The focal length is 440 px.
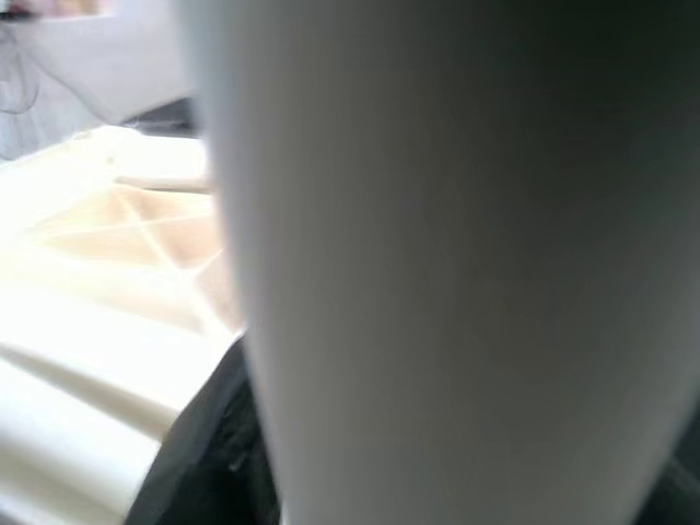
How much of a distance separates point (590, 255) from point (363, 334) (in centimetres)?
3.0

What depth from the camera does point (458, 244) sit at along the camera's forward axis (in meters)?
0.05

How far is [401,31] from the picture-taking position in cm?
4.9

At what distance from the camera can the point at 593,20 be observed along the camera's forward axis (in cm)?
4.6

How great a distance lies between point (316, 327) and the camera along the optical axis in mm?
62

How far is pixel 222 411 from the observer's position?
0.205ft

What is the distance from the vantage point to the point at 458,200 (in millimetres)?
52

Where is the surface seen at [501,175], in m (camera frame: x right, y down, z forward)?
(0.017, -0.009, 0.051)

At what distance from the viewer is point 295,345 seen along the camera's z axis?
0.06m

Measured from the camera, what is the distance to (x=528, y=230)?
0.05 m

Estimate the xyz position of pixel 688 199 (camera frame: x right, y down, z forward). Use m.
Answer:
(0.042, -0.007, 0.055)

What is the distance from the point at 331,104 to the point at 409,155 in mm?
11

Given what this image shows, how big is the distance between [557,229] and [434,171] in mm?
17

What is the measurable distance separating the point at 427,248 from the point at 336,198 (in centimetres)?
1.3

